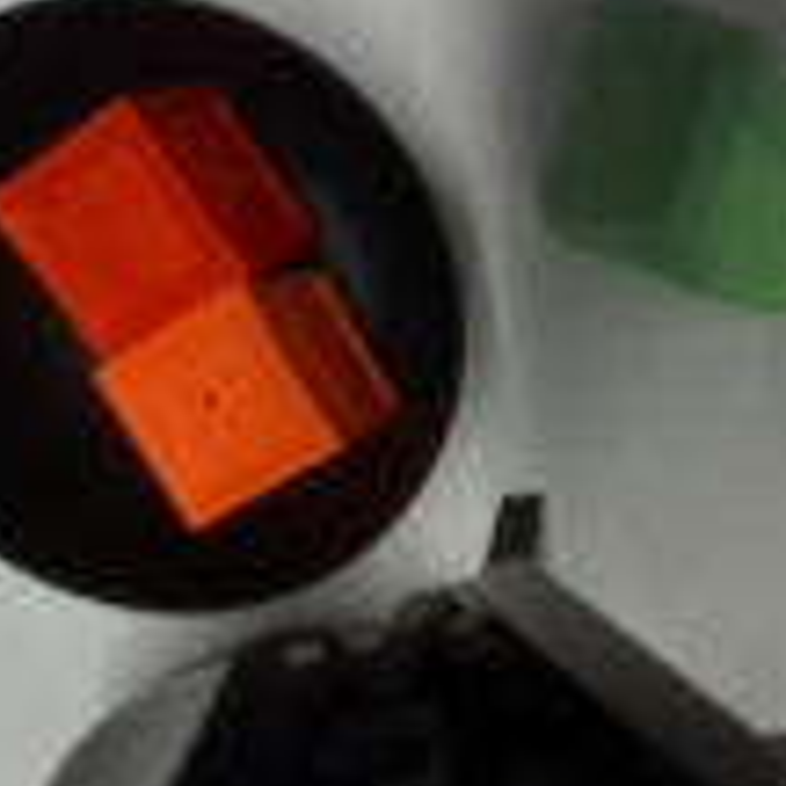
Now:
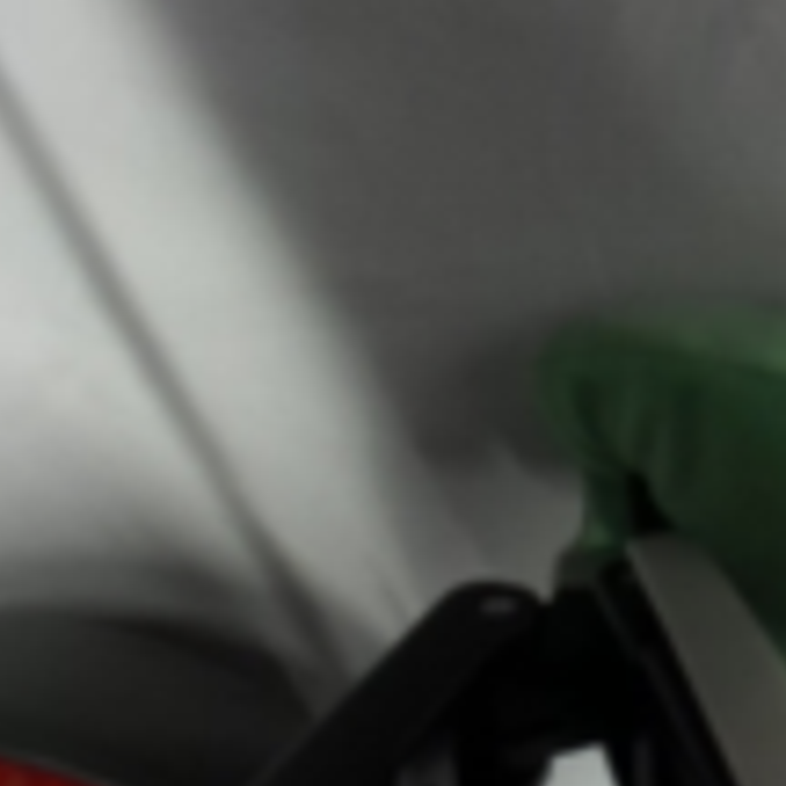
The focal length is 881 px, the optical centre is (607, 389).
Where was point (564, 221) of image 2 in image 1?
out of view
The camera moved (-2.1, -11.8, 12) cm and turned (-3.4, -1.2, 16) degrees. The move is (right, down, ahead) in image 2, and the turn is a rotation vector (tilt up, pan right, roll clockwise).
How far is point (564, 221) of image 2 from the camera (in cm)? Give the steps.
Match in image 1: out of view, so can't triangulate
Estimated depth ~ 15.2 cm
